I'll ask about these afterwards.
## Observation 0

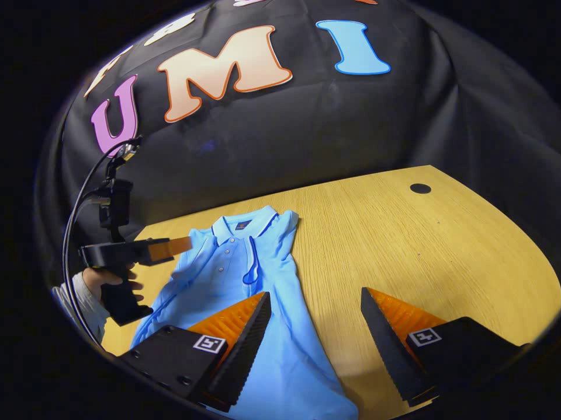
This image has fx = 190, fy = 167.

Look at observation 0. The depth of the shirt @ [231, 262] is 33.2 cm.
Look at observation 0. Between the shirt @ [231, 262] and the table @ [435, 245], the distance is 36.5 cm.
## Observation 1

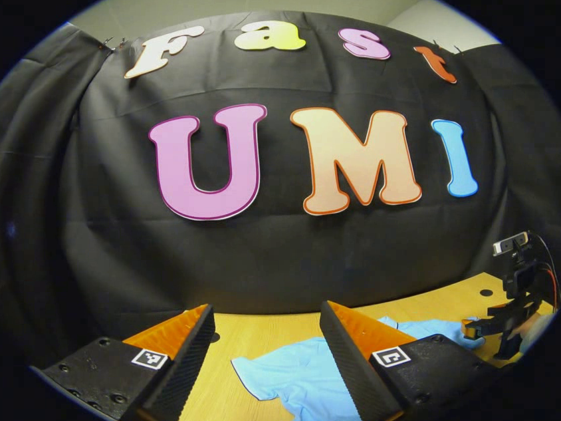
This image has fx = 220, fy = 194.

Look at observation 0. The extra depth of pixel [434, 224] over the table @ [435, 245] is 3.5 cm.
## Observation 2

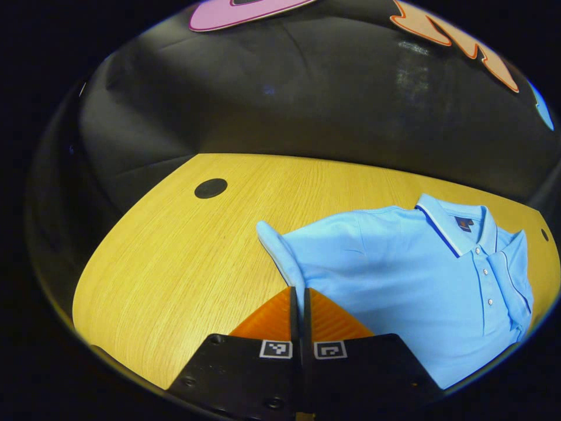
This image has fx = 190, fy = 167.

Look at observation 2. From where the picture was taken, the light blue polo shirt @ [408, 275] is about 13.4 cm away.
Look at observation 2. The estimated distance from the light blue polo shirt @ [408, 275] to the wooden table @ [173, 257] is 23.0 cm.
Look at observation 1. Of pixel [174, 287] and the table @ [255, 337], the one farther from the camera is pixel [174, 287].
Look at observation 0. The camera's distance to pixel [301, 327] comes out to 18.6 cm.
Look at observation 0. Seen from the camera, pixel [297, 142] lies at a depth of 45.5 cm.
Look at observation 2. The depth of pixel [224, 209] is 21.8 cm.
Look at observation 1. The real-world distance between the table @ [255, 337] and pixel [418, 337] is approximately 37.3 cm.
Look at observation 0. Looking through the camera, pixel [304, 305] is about 21.2 cm away.
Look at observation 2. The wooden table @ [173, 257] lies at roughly 16.5 cm from the camera.
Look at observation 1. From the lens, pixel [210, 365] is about 30.2 cm away.
